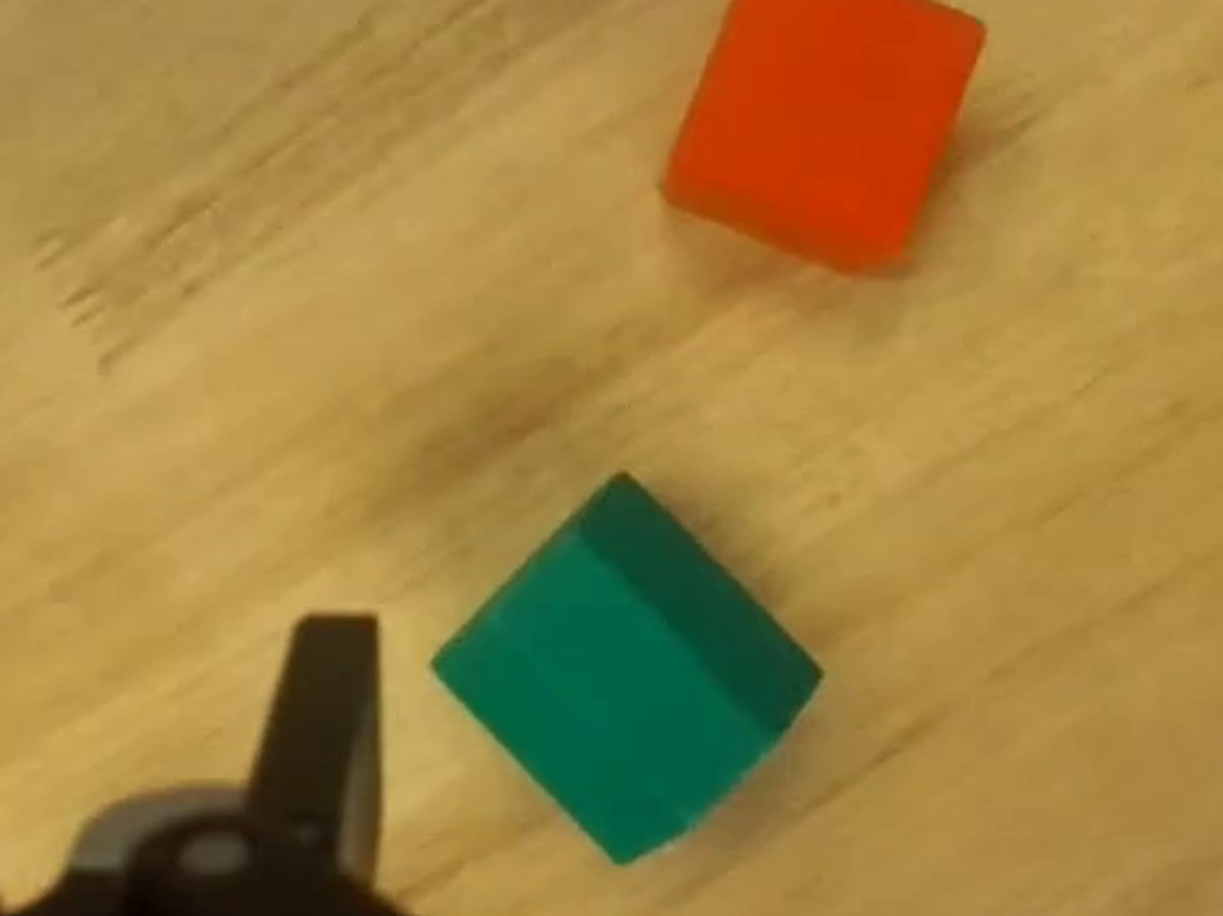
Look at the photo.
How much distance separates the camera from the green block at pixel (610, 685)? (in centimetres) Tell me briefly. -> Its depth is about 22.3 cm.
How much distance separates the camera from the orange block at pixel (822, 107)? (in centimetres) Tell me briefly. -> Its depth is about 23.0 cm.
how wide the green block at pixel (610, 685) is? (in centimetres) Tell me briefly. -> Close to 3.8 cm.
Measure the straight-line distance from the green block at pixel (610, 685) to the orange block at pixel (822, 107). (in centimetres) Tell me briefly. -> I'd say 7.9 cm.
